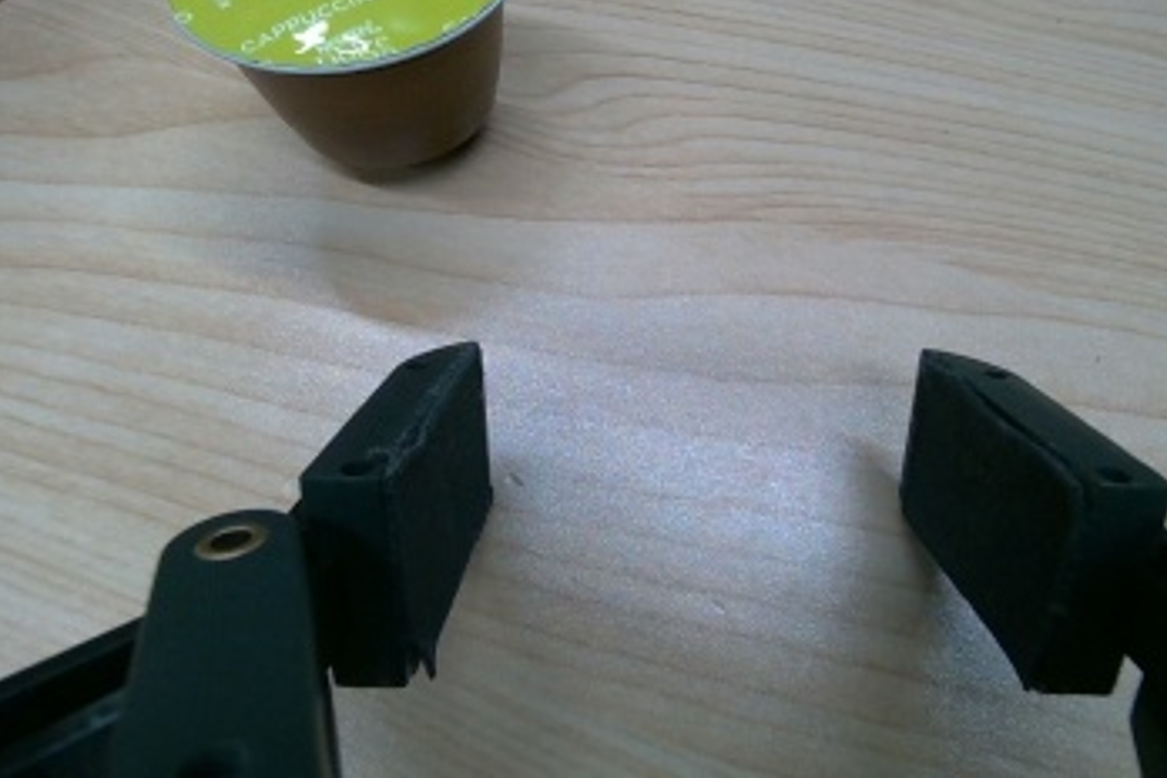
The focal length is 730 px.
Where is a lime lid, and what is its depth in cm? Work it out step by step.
Location: (283, 21)
Endpoints: (179, 21), (477, 21)
Span in pixels = 477 - 179 = 298 px
True span ≈ 4.3 cm
Distance = focal length × true span / span in pixels = 730 × 4.3 / 298 = 10.5 cm
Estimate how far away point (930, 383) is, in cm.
8.6
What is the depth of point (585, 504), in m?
0.11
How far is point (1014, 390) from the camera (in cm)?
8.0
